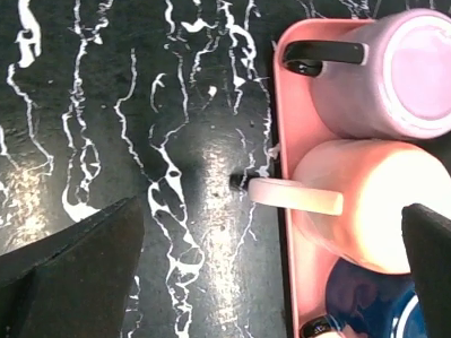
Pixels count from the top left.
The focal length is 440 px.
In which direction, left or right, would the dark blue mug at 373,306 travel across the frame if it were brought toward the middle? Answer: left
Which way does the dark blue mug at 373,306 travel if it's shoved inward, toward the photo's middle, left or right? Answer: left
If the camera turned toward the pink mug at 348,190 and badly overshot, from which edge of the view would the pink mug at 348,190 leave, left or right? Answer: left
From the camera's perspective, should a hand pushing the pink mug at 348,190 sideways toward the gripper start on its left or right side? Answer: right
